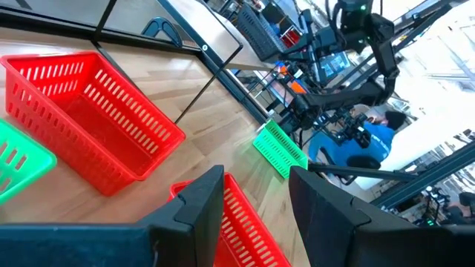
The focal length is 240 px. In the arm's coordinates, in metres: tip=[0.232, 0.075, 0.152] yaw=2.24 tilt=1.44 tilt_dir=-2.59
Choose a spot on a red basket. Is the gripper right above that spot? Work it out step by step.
Red basket: pixel (249, 222)
Going straight down, the gripper lands: below the picture
Gap right in the picture ≈ 0.122 m
Gap up in the picture ≈ 0.127 m
Picture right, in the arm's axes = (cos(yaw), sin(yaw)) = (cos(2.24), sin(2.24)) = (-0.620, 0.784)
Picture up, in the arm's axes = (-sin(yaw), cos(yaw)) = (-0.784, -0.620)
Move = gap right · picture right + gap up · picture up = 0.122 · (-0.620, 0.784) + 0.127 · (-0.784, -0.620) = (-0.175, 0.017) m
Target = tip + move = (0.232, 0.075) + (-0.175, 0.017) = (0.057, 0.092) m
Distance to move = √((-0.175)² + 0.017²) = 0.176 m
Lined up (within 0.02 m)? 0.176 ≥ 0.02, so no
